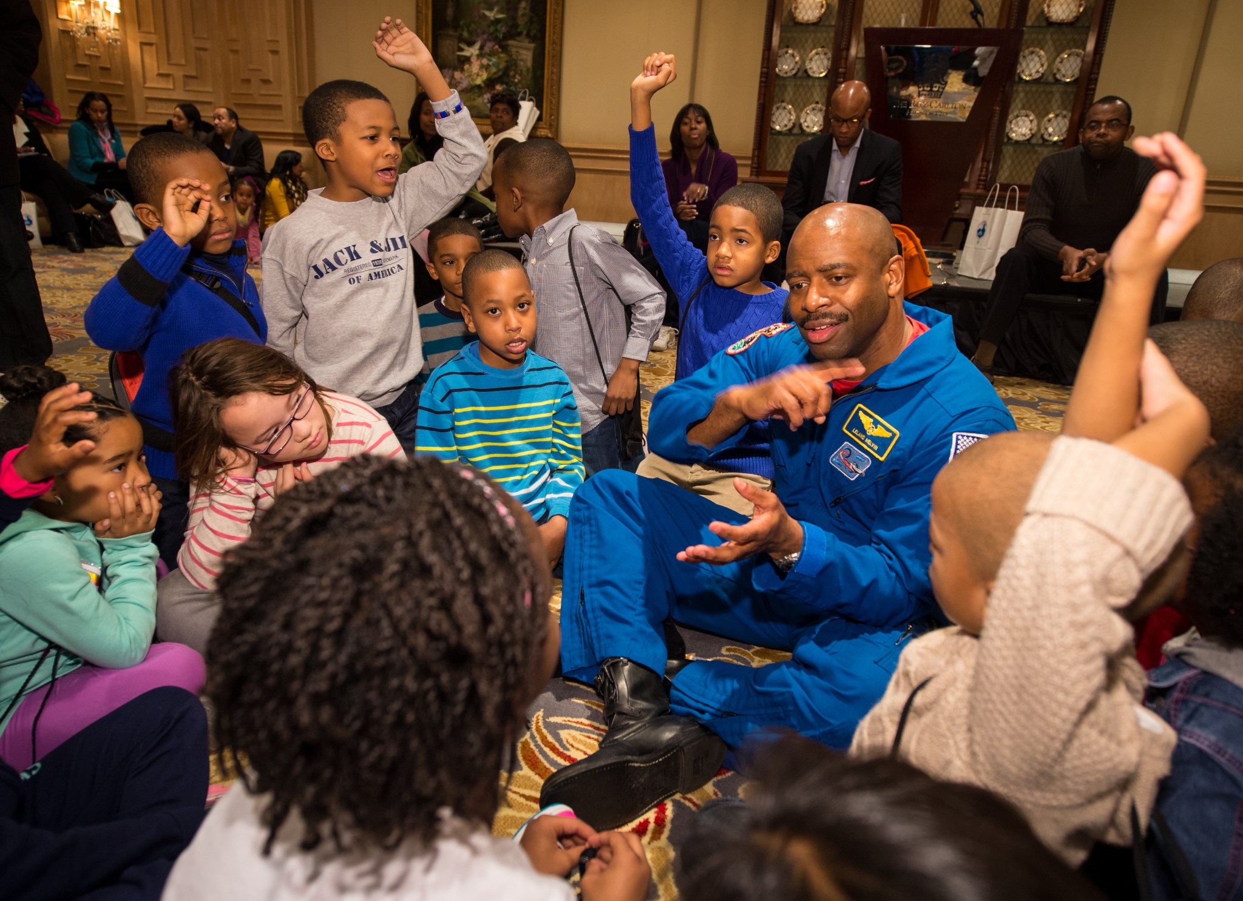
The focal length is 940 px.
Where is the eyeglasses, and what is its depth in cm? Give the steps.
Location: (289, 424)
Opposite edges: (263, 455), (314, 392)
Apparent size = √((314 − 263)² + (455 − 392)²) = 81 px
True size ≈ 12.6 cm
Distance = focal length × true size / apparent size = 940 × 12.6 / 81 = 146.2 cm
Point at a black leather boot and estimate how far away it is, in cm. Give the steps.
Location: (634, 752)
Opposite edges: (579, 816), (669, 712)
Apparent size = √((669 − 579)² + (816 − 712)²) = 138 px
True size ≈ 19.2 cm
Distance = focal length × true size / apparent size = 940 × 19.2 / 138 = 130.8 cm
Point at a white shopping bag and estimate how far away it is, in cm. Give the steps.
Location: (1004, 232)
Opposite edges: (992, 277), (1017, 185)
Apparent size = √((1017 − 992)² + (277 − 185)²) = 95 px
True size ≈ 35.9 cm
Distance = focal length × true size / apparent size = 940 × 35.9 / 95 = 355.2 cm
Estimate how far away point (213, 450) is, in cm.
144.9
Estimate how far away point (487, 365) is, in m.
1.78
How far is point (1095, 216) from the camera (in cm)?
319.7
